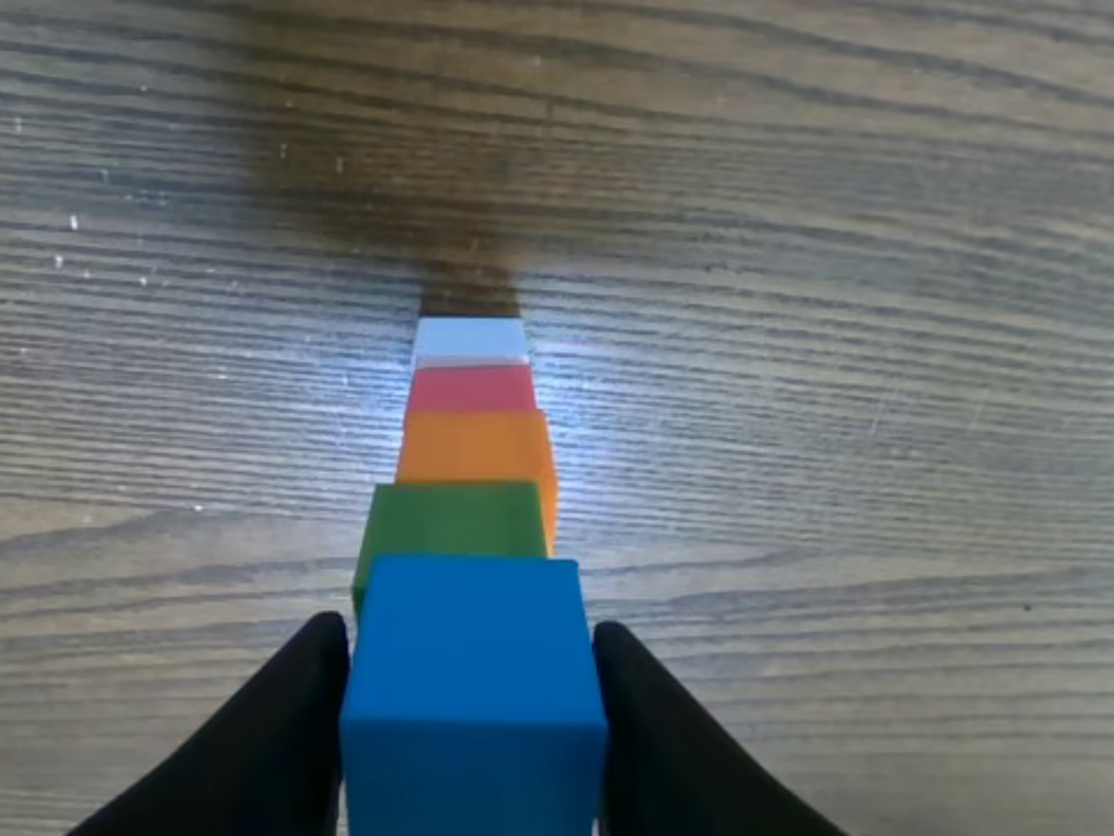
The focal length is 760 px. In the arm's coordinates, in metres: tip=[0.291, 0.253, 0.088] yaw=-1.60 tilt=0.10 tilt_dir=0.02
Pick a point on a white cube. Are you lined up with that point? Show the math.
White cube: at (467, 340)
Spot straight below the gripper: (465, 659)
Offset right in the picture ~ -0.001 m
Offset up in the picture ~ 0.017 m
Picture right, in the arm's axes = (cos(yaw), sin(yaw)) = (cos(-1.60), sin(-1.60)) = (-0.029, -1.000)
Picture up, in the arm's axes = (-sin(yaw), cos(yaw)) = (1.000, -0.029)
Move = offset right * picture right + offset up * picture up = -0.001 * (-0.029, -1.000) + 0.017 * (1.000, -0.029) = (0.017, 0.001) m
Goal = tip + move = (0.291, 0.253) + (0.017, 0.001) = (0.308, 0.254) m
Length of the move = sqrt(0.017**2 + 0.001**2) = 0.017 m
Lined up (within 0.02 m)? 0.017 < 0.02, so yes
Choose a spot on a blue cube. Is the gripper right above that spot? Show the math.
Blue cube: at (472, 688)
Spot straight below the gripper: (465, 659)
Offset right in the picture ~ 0.002 m
Offset up in the picture ~ 0.010 m (as if seen from straight overhead; perspective puts the point's pixel below the landing spot)
Picture right, in the arm's axes = (cos(yaw), sin(yaw)) = (cos(-1.60), sin(-1.60)) = (-0.029, -1.000)
Picture up, in the arm's axes = (-sin(yaw), cos(yaw)) = (1.000, -0.029)
Move = offset right * picture right + offset up * picture up = 0.002 * (-0.029, -1.000) + 0.010 * (1.000, -0.029) = (0.010, -0.002) m
Goal = tip + move = (0.291, 0.253) + (0.010, -0.002) = (0.301, 0.251) m
Length of the move = sqrt(0.010**2 + (-0.002)**2) = 0.010 m
Lined up (within 0.02 m)? 0.010 < 0.02, so yes
